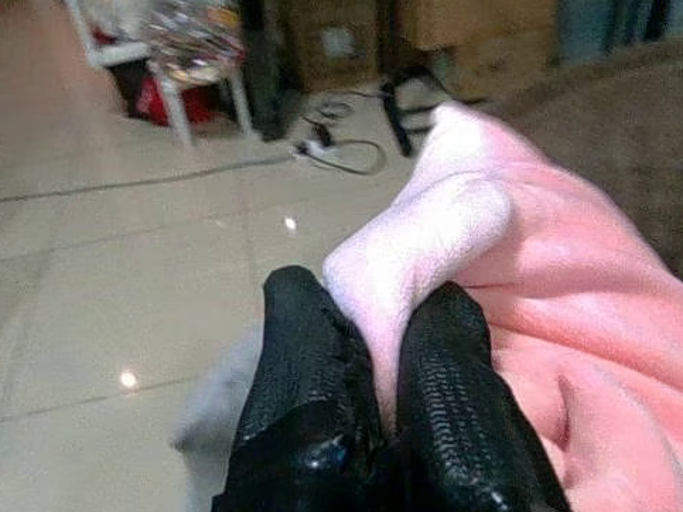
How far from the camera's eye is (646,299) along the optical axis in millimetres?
121

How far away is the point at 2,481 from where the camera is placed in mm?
1052

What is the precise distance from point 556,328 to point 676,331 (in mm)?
24

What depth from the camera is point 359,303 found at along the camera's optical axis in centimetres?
7.7

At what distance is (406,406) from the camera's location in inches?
2.59

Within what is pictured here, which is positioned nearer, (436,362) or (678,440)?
(436,362)

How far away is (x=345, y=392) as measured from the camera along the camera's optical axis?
0.07 meters

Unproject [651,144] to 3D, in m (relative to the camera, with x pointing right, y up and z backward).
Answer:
(0.310, 0.111, -0.586)

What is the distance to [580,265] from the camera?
0.441ft

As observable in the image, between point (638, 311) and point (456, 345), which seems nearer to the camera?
point (456, 345)

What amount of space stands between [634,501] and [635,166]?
0.59 metres

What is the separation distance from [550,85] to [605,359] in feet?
1.94

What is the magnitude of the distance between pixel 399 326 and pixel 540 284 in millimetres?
62

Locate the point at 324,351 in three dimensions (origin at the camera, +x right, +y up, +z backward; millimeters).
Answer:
(-2, -11, -69)

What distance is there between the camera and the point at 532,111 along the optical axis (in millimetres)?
637

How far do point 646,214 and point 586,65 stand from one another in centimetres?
17.6

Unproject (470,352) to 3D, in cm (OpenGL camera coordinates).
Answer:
(1.5, -1.1, -6.9)

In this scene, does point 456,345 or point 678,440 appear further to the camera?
point 678,440

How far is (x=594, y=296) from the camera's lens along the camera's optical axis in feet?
0.41

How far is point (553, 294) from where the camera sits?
0.13 meters
